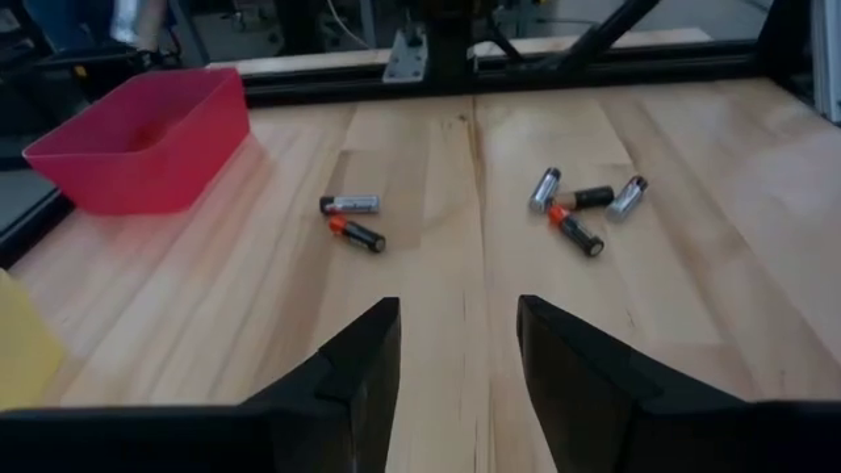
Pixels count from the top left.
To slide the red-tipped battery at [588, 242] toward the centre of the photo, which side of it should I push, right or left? right
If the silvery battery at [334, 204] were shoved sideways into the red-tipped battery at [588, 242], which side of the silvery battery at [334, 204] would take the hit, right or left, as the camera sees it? right
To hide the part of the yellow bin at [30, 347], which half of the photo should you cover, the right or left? left
